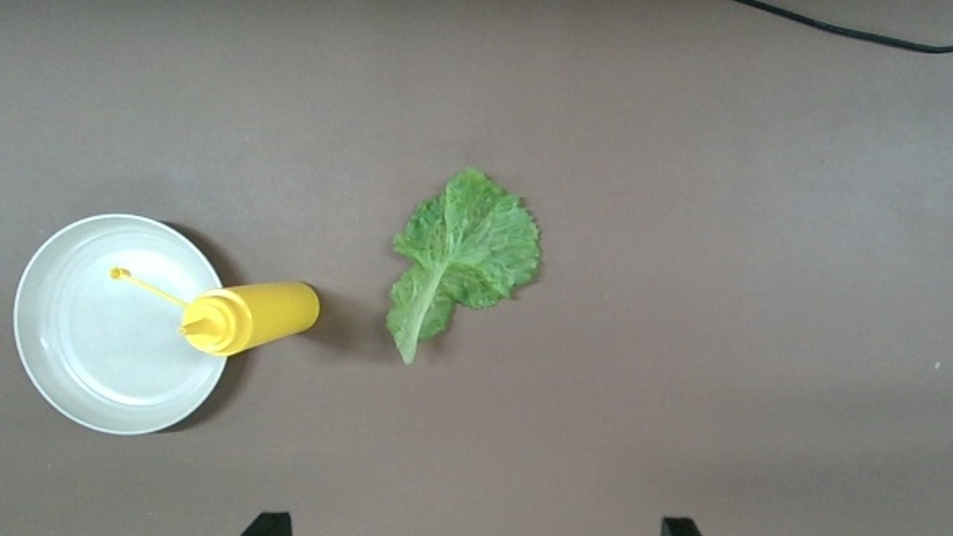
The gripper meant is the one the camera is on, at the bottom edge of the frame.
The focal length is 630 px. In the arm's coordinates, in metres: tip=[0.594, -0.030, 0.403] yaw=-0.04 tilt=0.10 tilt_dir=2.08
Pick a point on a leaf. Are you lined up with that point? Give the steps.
Leaf: pixel (471, 244)
Spot straight below the gripper: (531, 355)
Offset right in the image ≈ -0.051 m
Offset up in the image ≈ 0.100 m
Image right, in the arm's axes = (cos(yaw), sin(yaw)) = (cos(-0.04), sin(-0.04)) = (0.999, -0.040)
Image up, in the arm's axes = (-sin(yaw), cos(yaw)) = (0.040, 0.999)
Move = offset right × image right + offset up × image up = -0.051 × (0.999, -0.040) + 0.100 × (0.040, 0.999) = (-0.047, 0.102) m
New position = tip + move = (0.594, -0.030) + (-0.047, 0.102) = (0.547, 0.072) m
Length of the move = √((-0.047)² + 0.102²) = 0.112 m
Lined up (within 0.02 m)? 0.112 ≥ 0.02, so no
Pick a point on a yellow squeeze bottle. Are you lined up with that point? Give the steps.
Yellow squeeze bottle: pixel (229, 320)
Spot straight below the gripper: (531, 355)
Offset right in the image ≈ -0.201 m
Offset up in the image ≈ 0.042 m
Image right, in the arm's axes = (cos(yaw), sin(yaw)) = (cos(-0.04), sin(-0.04)) = (0.999, -0.040)
Image up, in the arm's axes = (-sin(yaw), cos(yaw)) = (0.040, 0.999)
Move = offset right × image right + offset up × image up = -0.201 × (0.999, -0.040) + 0.042 × (0.040, 0.999) = (-0.199, 0.050) m
New position = tip + move = (0.594, -0.030) + (-0.199, 0.050) = (0.395, 0.020) m
Length of the move = √((-0.199)² + 0.050²) = 0.205 m
Lined up (within 0.02 m)? 0.205 ≥ 0.02, so no
